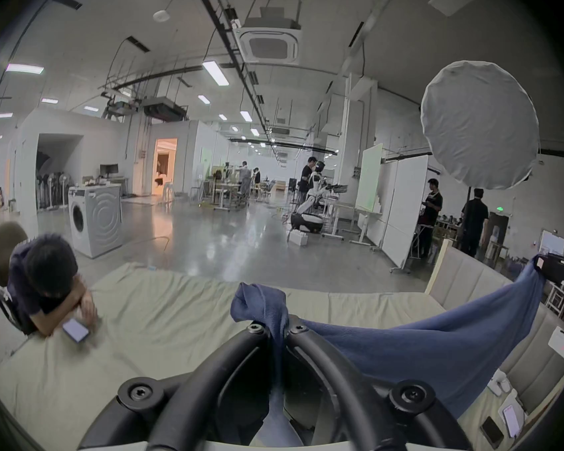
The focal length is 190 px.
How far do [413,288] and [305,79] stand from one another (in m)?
6.724

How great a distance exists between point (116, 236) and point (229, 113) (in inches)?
265.29

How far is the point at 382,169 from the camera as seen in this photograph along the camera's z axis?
3681 millimetres

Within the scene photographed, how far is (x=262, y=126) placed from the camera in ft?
23.092

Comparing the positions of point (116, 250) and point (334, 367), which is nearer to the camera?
point (334, 367)

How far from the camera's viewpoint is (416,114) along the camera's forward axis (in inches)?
210.71

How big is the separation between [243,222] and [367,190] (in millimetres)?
2870

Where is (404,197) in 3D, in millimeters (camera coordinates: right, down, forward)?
(2022, -483, 2688)

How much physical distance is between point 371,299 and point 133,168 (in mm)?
7670

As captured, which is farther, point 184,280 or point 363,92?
point 363,92

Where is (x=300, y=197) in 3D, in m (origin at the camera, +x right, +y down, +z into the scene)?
(0.453, -0.677, 4.483)

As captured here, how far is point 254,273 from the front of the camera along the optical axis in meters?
2.072

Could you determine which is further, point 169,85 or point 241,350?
point 169,85

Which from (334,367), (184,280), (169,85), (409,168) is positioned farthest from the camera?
(169,85)

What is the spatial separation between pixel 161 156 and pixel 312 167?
5.821 metres

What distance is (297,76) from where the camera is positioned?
202.75 inches

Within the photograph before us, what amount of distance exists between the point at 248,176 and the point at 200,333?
6.082 meters

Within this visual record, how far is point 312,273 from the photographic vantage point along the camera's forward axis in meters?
2.233

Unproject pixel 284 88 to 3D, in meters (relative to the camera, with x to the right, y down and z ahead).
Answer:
(0.141, -5.112, 5.899)

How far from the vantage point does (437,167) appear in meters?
6.487

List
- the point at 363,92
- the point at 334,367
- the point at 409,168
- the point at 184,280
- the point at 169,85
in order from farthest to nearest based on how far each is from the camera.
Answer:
the point at 169,85, the point at 363,92, the point at 409,168, the point at 184,280, the point at 334,367

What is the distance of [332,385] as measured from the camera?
0.049 meters

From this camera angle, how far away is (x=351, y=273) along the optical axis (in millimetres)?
2342
